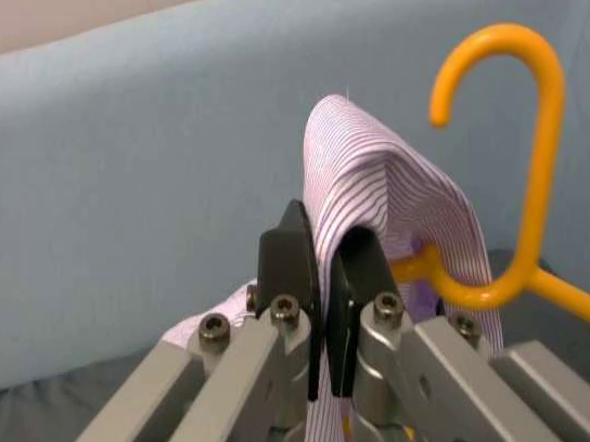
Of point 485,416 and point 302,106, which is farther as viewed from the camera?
point 302,106

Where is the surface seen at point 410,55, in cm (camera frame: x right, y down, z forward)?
(15.7, -16.9, 48.7)

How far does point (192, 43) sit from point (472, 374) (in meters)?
0.45

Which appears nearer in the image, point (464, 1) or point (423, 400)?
point (423, 400)

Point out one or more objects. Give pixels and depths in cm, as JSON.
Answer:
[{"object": "striped shirt", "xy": [372, 181], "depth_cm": 12.7}]

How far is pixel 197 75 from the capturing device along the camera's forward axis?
1.437 feet

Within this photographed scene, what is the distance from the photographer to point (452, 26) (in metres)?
0.48

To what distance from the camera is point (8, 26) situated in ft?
1.57

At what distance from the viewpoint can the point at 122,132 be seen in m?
0.45

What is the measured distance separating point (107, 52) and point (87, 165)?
0.12 metres

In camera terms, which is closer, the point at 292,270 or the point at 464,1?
the point at 292,270

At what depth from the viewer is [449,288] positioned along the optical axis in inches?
6.22

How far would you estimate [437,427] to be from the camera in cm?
7.8

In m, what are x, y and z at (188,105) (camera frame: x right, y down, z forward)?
(-0.139, -0.113, 0.452)

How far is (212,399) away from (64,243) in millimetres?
554

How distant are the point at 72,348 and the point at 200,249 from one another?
28.3 centimetres

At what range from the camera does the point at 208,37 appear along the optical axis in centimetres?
44.0

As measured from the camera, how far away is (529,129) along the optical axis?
0.55 meters
